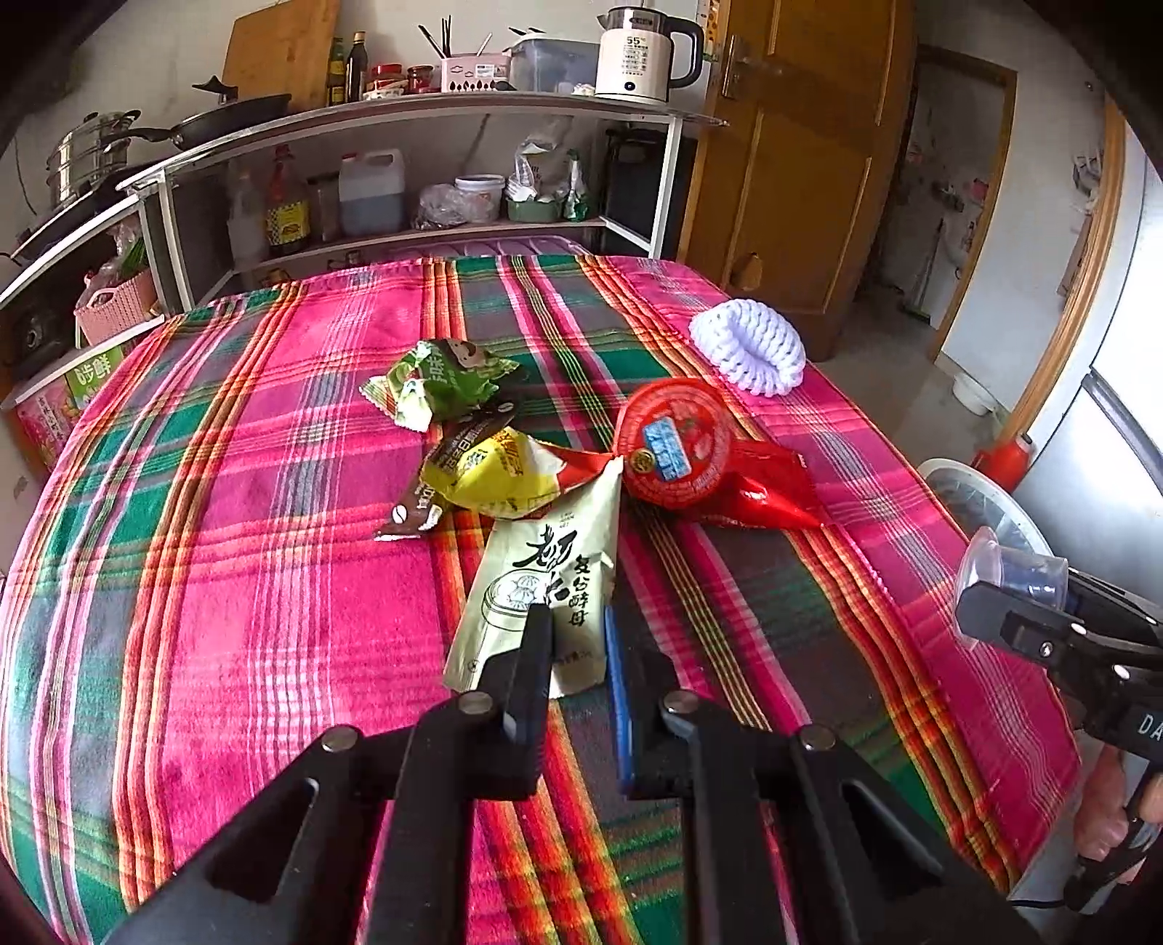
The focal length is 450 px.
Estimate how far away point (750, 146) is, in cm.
76.6
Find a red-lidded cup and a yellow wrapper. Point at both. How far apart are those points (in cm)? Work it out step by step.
Red-lidded cup: at (671, 440), depth ≈ 14.9 cm
Yellow wrapper: at (495, 473), depth ≈ 13.9 cm
Offset across the image ≈ 5.9 cm
Depth offset = 14.9 − 13.9 = 1.0 cm
Distance = √(offset across the image² + depth offset²) = √(5.9² + 1.0²) = 6.0 cm
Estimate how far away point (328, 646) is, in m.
0.125
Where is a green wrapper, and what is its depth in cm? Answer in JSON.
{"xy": [444, 379], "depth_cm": 18.8}
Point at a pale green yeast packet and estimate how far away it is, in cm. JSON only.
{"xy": [542, 582], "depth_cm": 13.2}
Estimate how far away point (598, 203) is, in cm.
105.2
